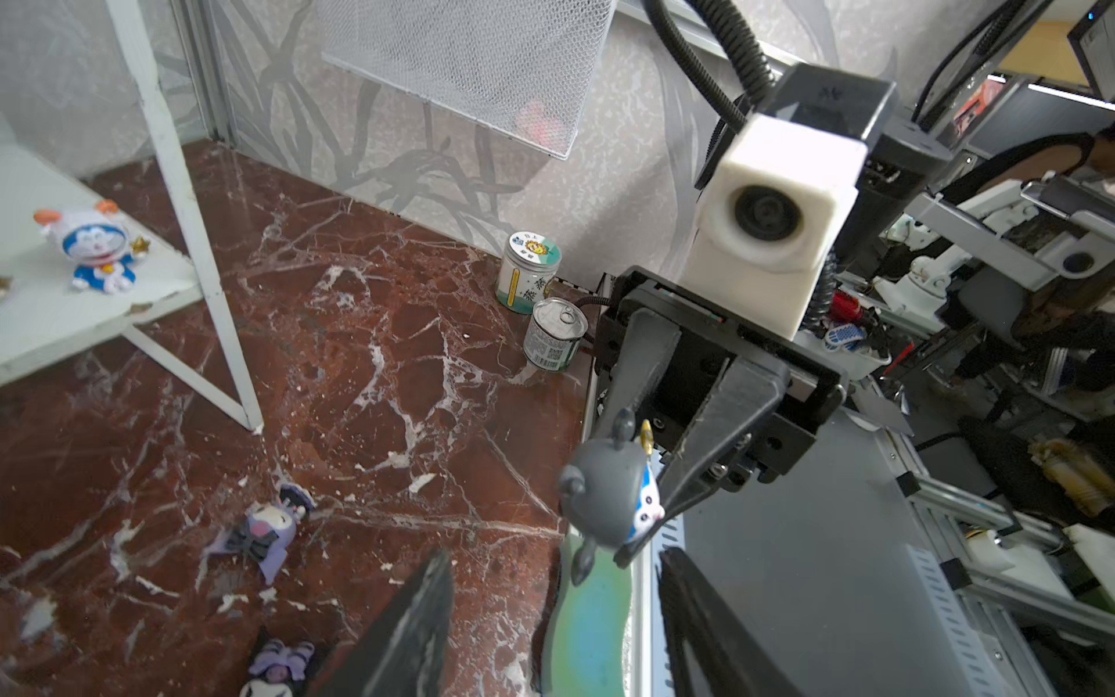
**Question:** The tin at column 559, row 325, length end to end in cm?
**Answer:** 9 cm

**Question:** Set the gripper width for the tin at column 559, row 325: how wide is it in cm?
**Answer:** 7 cm

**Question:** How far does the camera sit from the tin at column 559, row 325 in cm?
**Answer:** 51 cm

